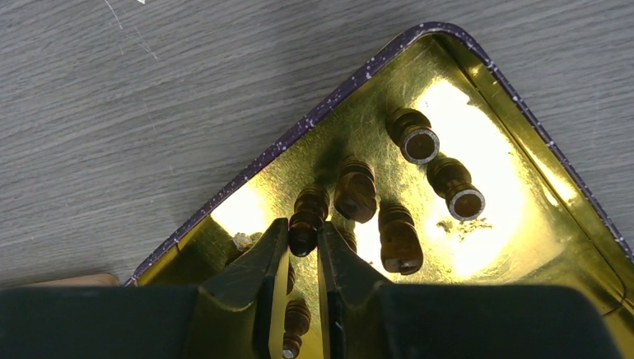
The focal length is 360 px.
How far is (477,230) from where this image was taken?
6.80 inches

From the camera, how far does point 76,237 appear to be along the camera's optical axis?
209 millimetres

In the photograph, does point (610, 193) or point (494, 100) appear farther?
point (610, 193)

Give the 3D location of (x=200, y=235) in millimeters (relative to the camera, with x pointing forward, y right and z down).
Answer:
(194, -64, 31)

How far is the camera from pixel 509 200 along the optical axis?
0.542 feet

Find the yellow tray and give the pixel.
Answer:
(351, 84)

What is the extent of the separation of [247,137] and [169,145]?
0.042 metres

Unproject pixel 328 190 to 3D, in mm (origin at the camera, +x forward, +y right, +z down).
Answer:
(175, 5, 6)

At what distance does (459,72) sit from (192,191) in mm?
141

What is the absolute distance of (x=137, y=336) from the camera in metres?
0.030

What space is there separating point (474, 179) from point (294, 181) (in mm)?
84

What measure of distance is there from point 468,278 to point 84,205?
21.6cm

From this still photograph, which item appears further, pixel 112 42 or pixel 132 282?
pixel 112 42

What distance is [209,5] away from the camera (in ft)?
0.509

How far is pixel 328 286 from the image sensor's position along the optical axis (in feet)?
0.268

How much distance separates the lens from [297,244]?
0.136 metres

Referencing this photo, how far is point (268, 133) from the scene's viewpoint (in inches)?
6.79
